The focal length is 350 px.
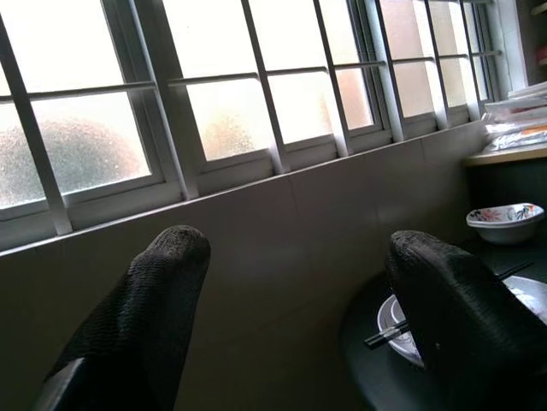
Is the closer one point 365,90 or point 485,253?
point 485,253

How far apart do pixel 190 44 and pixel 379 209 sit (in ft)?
1.59

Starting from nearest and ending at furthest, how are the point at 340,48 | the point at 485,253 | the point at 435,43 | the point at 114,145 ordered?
the point at 114,145
the point at 485,253
the point at 340,48
the point at 435,43

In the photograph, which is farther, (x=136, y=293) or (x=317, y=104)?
(x=317, y=104)

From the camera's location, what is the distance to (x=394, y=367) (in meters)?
0.42

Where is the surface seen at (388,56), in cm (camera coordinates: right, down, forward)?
(28.0, -36.5, 85.4)

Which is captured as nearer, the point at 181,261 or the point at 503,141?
the point at 181,261

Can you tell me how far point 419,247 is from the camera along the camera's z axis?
85 mm

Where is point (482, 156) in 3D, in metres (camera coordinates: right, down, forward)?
(0.510, -0.117, 0.850)

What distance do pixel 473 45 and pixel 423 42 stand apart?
11.14 inches

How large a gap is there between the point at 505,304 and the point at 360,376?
41.1 cm

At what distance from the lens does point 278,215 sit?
590mm

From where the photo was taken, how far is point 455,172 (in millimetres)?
876

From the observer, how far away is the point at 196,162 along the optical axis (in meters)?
0.61

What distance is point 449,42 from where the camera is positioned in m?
1.03

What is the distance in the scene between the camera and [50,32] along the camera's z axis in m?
0.51

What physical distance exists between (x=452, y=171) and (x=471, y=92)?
33.6cm

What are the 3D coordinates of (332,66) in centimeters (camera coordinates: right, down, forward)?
(12.6, -30.0, 75.8)

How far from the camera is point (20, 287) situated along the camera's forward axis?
1.318 ft

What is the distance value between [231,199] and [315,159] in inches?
10.75

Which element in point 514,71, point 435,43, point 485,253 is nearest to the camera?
point 485,253

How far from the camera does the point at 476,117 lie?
103.8cm

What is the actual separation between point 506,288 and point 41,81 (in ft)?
2.01
